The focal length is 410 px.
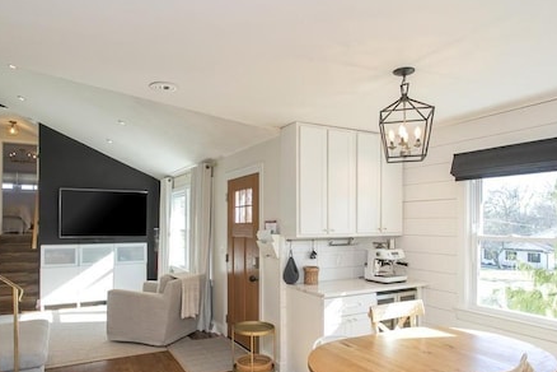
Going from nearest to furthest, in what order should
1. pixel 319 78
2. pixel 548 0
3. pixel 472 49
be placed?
pixel 548 0, pixel 472 49, pixel 319 78

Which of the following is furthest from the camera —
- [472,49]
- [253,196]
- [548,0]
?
[253,196]

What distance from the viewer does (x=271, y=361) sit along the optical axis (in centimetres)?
382

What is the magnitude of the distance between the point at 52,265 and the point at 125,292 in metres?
3.13

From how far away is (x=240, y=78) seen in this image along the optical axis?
271 cm

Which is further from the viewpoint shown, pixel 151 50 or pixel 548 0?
pixel 151 50

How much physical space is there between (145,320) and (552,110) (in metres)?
4.59

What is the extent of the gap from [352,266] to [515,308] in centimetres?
155

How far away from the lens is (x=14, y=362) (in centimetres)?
318

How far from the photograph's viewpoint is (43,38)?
214 cm

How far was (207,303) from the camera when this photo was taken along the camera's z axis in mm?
5436

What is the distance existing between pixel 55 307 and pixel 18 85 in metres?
3.86

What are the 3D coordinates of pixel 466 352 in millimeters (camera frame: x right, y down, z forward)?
(1082, 961, 2287)

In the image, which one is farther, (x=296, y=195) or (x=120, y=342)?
(x=120, y=342)

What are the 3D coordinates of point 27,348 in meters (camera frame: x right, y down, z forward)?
(-2.14, 1.38, 3.35)

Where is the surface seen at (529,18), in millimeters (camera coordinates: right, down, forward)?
(1155, -764, 1934)

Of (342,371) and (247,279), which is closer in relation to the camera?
(342,371)

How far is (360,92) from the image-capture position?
2963 mm

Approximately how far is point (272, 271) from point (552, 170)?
2536 millimetres

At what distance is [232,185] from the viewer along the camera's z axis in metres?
5.13

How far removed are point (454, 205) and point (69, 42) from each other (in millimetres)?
3285

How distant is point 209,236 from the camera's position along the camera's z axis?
5509mm

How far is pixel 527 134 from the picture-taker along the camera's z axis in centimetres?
323
